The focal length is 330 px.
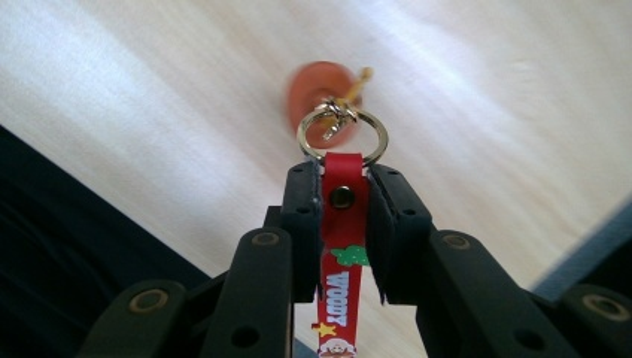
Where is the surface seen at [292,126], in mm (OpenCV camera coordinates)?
(-16, -37, 231)

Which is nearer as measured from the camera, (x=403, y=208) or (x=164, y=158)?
(x=403, y=208)

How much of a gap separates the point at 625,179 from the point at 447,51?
0.698 ft

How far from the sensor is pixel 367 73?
0.761 feet

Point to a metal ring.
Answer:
(343,134)

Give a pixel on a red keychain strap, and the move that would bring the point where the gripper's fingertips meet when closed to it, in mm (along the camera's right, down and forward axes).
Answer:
(345, 231), offset (1, 11, -5)

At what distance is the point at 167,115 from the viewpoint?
0.723 feet

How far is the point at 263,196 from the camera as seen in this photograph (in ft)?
0.804

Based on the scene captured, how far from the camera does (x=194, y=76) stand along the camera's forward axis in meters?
0.216

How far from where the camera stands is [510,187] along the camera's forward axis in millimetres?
275

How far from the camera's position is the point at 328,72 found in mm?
221

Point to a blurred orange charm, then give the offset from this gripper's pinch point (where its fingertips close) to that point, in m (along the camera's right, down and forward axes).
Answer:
[316, 93], offset (-0.008, -0.065, 0.109)

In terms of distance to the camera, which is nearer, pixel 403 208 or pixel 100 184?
pixel 403 208

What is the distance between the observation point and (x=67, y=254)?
0.262 meters

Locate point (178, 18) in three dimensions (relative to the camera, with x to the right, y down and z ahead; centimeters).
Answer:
(-8.8, -10.2, 20.6)

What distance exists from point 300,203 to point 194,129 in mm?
168

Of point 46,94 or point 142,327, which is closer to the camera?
point 142,327

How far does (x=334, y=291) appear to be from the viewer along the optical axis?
0.412ft

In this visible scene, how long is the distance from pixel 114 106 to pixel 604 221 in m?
0.422

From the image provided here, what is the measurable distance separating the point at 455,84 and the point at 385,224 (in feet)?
0.665
